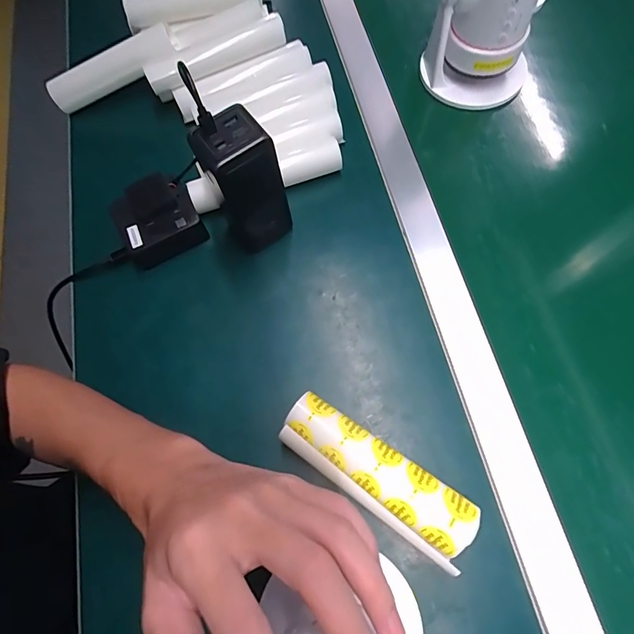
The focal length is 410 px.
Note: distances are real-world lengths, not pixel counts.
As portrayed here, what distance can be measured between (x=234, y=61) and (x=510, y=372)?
0.44 metres

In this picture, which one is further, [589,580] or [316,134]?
[316,134]

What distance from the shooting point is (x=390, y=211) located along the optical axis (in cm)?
43.7

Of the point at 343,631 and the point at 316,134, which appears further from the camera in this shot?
the point at 316,134

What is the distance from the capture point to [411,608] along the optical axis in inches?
12.30

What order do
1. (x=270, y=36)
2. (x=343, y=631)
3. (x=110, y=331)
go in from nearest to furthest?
(x=343, y=631) < (x=110, y=331) < (x=270, y=36)

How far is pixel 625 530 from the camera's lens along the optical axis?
1.074 ft

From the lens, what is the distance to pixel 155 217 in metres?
0.40

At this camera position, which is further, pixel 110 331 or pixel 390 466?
pixel 110 331

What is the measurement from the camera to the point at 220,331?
16.28 inches

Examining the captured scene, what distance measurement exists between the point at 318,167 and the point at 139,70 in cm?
23.4

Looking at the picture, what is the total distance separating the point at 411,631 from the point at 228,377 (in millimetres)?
249

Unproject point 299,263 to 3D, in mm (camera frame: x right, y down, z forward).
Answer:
(-18, -54, 423)

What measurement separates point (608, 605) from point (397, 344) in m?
0.26

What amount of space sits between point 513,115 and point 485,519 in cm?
47.3

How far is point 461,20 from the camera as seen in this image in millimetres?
420

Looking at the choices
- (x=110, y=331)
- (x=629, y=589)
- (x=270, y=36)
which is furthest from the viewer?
(x=270, y=36)

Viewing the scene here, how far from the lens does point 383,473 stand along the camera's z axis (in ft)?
1.03

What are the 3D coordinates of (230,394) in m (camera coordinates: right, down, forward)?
(-0.081, 0.073, 0.389)

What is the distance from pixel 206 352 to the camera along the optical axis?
1.320ft

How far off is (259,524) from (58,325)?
0.39 meters

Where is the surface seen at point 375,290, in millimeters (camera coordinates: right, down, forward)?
(58, -26, 409)

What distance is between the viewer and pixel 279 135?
0.44 m
